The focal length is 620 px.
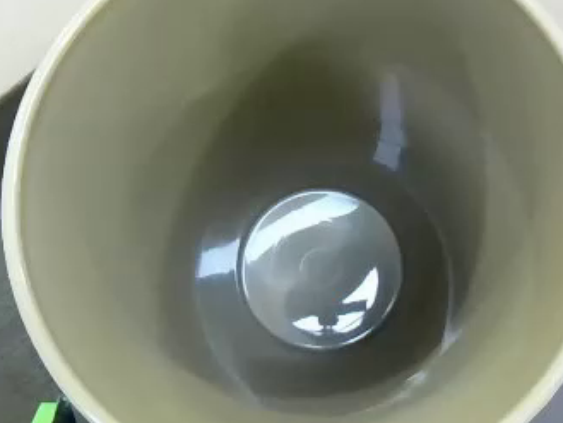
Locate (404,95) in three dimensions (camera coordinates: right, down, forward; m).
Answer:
(0.026, -0.025, 0.129)

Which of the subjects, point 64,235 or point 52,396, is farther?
point 52,396

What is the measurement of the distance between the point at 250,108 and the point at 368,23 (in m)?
0.04

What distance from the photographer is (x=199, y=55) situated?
11.4 centimetres

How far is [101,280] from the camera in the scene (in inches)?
4.33

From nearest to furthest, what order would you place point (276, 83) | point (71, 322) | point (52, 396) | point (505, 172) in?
point (71, 322) < point (505, 172) < point (276, 83) < point (52, 396)

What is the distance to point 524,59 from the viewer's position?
0.09 m

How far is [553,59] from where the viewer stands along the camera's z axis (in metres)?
0.08

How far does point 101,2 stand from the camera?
3.49 inches

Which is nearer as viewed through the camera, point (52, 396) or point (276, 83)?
point (276, 83)

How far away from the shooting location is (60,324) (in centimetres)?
9.0

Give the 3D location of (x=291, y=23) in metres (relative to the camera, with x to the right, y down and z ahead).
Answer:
(0.002, -0.036, 0.114)

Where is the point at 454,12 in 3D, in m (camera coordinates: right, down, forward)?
(0.029, -0.033, 0.097)

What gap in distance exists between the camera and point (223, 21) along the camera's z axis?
0.11 meters

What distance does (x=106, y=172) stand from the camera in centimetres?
11.1

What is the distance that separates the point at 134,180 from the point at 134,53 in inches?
1.16

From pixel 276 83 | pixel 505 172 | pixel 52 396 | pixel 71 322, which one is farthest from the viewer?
pixel 52 396

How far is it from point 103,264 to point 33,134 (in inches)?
1.27

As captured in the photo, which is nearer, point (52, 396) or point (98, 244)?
point (98, 244)

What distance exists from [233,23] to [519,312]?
7.3cm

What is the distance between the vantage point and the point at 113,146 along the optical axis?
0.11m

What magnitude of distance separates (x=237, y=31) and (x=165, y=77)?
16mm

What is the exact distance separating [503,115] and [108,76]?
0.226 feet
